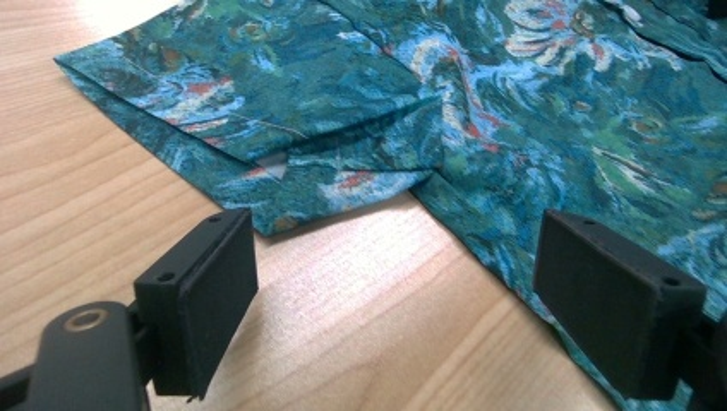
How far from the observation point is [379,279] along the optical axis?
0.119 metres

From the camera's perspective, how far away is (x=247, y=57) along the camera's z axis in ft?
0.569

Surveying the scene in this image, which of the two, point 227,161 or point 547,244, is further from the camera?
point 227,161

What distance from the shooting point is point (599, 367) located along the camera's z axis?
7.1cm

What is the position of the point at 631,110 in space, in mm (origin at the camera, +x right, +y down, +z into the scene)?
(131, -46, 178)

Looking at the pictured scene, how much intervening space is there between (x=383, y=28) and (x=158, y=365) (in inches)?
6.94

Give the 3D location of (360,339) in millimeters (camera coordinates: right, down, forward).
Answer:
(0, 39, 108)

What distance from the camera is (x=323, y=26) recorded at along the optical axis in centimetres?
18.2

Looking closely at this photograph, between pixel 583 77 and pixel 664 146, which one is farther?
pixel 583 77

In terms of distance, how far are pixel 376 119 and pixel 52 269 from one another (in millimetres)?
120

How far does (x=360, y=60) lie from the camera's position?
0.174 m

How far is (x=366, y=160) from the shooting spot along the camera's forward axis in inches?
5.65

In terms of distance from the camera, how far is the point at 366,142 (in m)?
0.148

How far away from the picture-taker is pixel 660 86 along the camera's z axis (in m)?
0.191

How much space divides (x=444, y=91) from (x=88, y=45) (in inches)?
6.42

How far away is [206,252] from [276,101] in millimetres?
100

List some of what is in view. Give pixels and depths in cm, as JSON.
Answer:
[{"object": "sleeve", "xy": [333, 163], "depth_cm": 14.0}]

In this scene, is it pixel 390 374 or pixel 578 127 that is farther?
pixel 578 127
